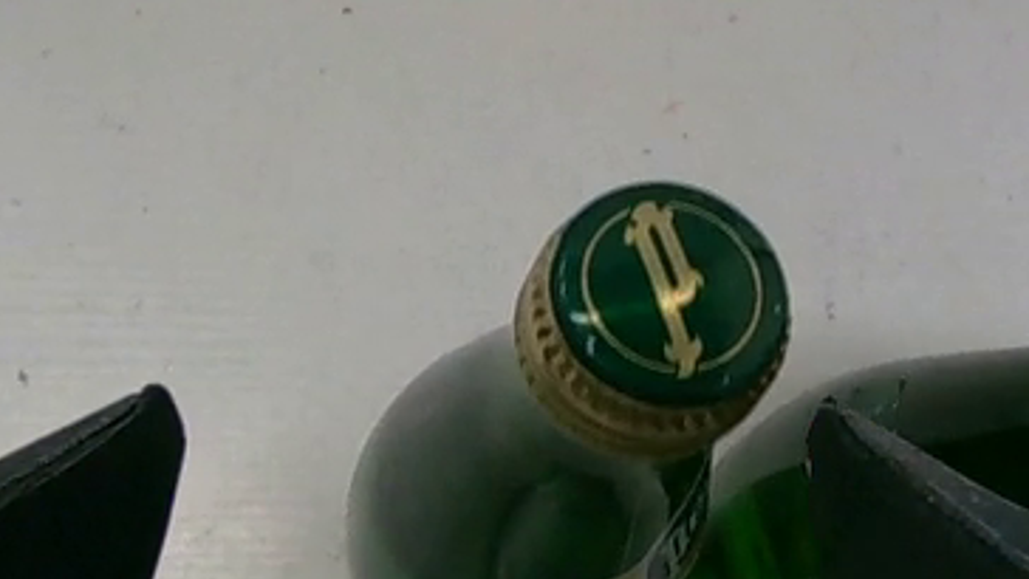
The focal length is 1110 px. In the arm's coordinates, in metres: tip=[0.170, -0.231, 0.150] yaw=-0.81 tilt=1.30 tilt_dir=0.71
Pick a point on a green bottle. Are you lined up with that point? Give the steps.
Green bottle: pixel (527, 495)
Going straight down, the gripper lands at: (488, 429)
Offset right in the image ≈ 0.008 m
Offset up in the image ≈ -0.005 m
Image right, in the arm's axes = (cos(yaw), sin(yaw)) = (cos(-0.81), sin(-0.81)) = (0.689, -0.724)
Image up, in the arm's axes = (-sin(yaw), cos(yaw)) = (0.724, 0.689)
Move = offset right × image right + offset up × image up = 0.008 × (0.689, -0.724) + (-0.005) × (0.724, 0.689) = (0.002, -0.009) m
New position = tip + move = (0.170, -0.231) + (0.002, -0.009) = (0.172, -0.240) m
Length of the move = √(0.002² + (-0.009)²) = 0.009 m
Lined up (within 0.02 m)? 0.009 < 0.02, so yes
